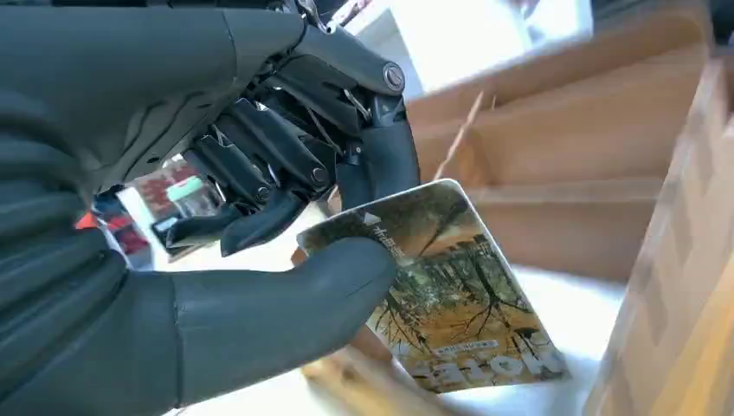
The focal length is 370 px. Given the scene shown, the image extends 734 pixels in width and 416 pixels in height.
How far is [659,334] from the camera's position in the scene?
0.11m

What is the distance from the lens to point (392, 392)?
132 millimetres

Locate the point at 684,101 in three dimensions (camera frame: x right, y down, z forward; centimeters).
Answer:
(10.7, -3.9, 12.8)

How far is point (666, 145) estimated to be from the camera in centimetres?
13.8

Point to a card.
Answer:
(451, 295)

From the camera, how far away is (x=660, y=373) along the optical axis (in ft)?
0.35

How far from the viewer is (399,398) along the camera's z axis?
13.0 centimetres

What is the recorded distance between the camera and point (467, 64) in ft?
1.52

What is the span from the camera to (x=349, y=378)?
0.534 ft

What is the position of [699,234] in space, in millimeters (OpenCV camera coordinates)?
(107, 7, 122)

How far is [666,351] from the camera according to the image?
0.11 metres

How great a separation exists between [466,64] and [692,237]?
397 mm
